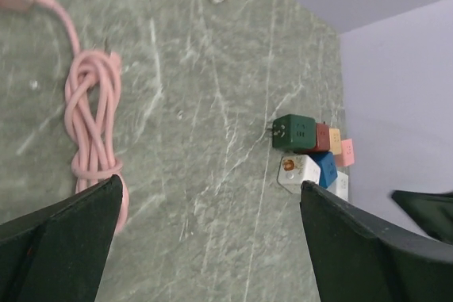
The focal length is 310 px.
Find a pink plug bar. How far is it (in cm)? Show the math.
Position in the image: (344, 159)
Edges: (344, 140), (344, 166)
Span in pixels = 166 - 140 = 26 px
True span ≈ 5.9 cm
Distance from the camera = focal length · true span / span in pixels = 310 · 5.9 / 26 = 70.3 cm
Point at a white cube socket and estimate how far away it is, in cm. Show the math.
Position in the image: (298, 169)
Edges: (278, 174), (320, 174)
Span in pixels = 320 - 278 = 42 px
True span ≈ 7.8 cm
Distance from the camera = focal length · true span / span in pixels = 310 · 7.8 / 42 = 57.6 cm
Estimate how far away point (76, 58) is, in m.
0.291
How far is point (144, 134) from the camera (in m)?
0.375
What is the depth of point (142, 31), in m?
0.384
